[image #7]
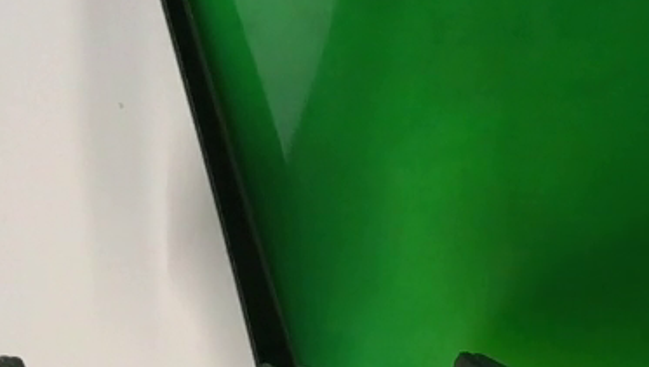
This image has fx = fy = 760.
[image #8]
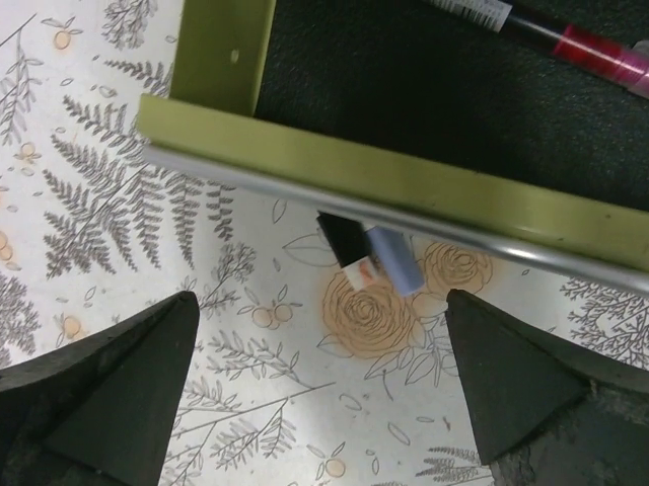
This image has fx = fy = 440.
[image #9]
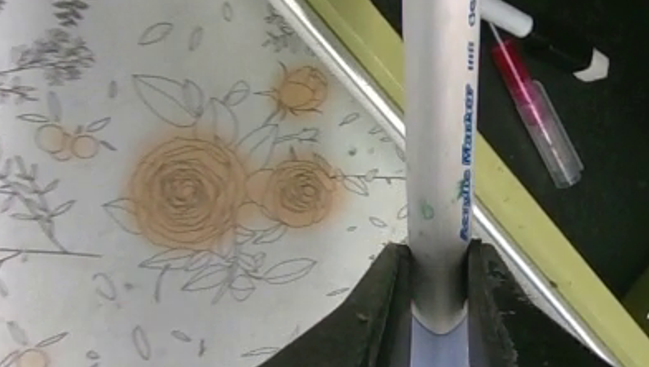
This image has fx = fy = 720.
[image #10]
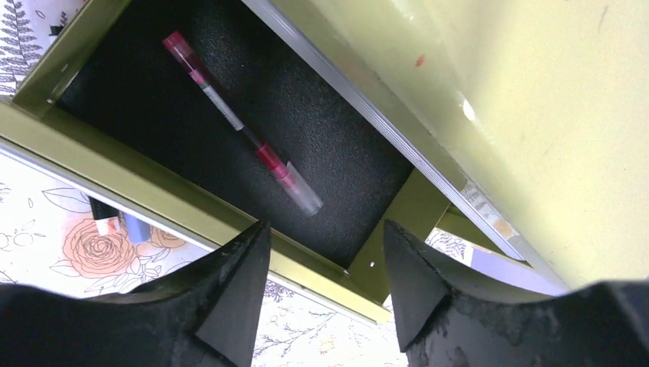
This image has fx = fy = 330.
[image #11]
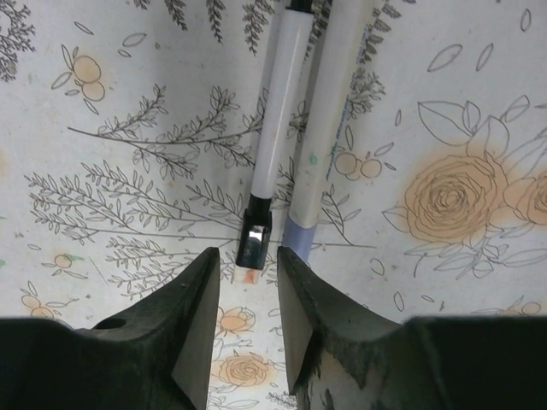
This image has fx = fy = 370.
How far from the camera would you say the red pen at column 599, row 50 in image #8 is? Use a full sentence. Seen from the camera, the red pen at column 599, row 50 in image #8 lies at a depth of 13.4 cm.
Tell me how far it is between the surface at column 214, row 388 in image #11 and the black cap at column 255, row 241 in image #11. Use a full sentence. The distance of the surface at column 214, row 388 in image #11 from the black cap at column 255, row 241 in image #11 is about 11.2 cm.
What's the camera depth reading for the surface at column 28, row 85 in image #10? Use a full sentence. The camera is separated from the surface at column 28, row 85 in image #10 by 12.9 cm.
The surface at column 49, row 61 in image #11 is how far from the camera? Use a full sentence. The estimated depth of the surface at column 49, row 61 in image #11 from the camera is 13.1 cm.
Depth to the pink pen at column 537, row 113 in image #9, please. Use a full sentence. The z-distance from the camera to the pink pen at column 537, row 113 in image #9 is 27.7 cm.
